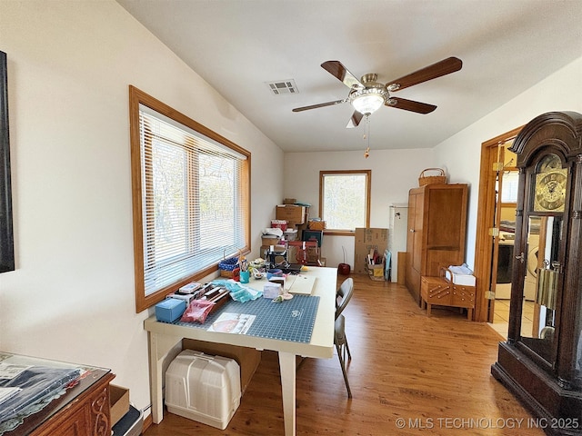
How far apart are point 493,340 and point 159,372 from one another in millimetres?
3157

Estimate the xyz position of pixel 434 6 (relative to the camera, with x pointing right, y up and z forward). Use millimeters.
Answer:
(748, 1103, 1243)

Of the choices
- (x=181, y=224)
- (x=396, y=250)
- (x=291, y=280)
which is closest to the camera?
(x=181, y=224)

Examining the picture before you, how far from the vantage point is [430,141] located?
3.93 metres

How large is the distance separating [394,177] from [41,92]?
466cm

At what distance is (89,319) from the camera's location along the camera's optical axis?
1163 millimetres

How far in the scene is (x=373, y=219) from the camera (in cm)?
467

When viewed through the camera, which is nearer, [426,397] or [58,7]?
[58,7]

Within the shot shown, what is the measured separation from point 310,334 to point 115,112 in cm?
159

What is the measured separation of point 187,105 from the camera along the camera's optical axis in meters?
1.82

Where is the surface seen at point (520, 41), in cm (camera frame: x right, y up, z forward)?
(144, 111, 150)

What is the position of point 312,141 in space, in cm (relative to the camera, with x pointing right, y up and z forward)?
(36, 128, 397)

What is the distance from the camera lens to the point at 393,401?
5.59ft

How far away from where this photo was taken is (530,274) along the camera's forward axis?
70.3 inches

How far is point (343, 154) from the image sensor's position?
4.70 metres

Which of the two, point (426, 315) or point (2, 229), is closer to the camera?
point (2, 229)

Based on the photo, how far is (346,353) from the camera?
2238 millimetres

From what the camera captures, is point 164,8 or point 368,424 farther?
point 368,424

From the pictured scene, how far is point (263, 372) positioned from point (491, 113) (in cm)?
355

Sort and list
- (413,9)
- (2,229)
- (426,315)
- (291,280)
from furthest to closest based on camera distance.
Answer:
1. (426,315)
2. (291,280)
3. (413,9)
4. (2,229)

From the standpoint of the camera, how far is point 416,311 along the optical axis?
10.4 ft

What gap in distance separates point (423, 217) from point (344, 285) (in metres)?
1.84

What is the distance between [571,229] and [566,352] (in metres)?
0.76
